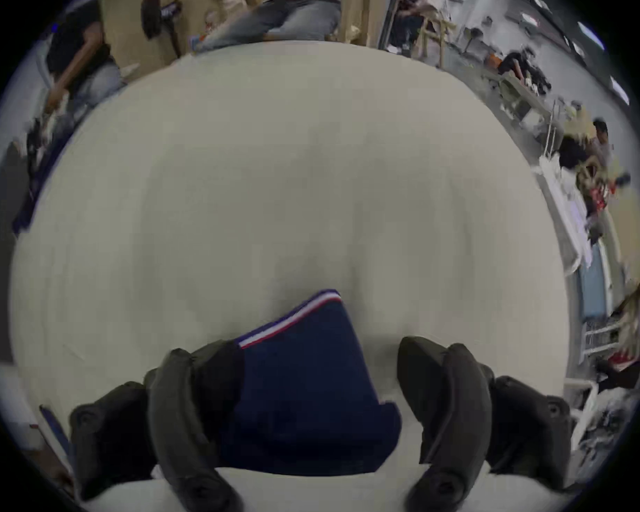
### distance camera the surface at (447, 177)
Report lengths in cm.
It's 13.1 centimetres away.

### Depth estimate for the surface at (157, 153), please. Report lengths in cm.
Roughly 12.5 centimetres.

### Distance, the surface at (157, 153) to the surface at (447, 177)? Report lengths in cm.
Roughly 25.6 centimetres.

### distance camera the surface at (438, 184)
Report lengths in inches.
5.1 inches.

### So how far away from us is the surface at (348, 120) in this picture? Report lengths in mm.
Somewhere near 137 millimetres.

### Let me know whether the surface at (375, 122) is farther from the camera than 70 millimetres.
yes

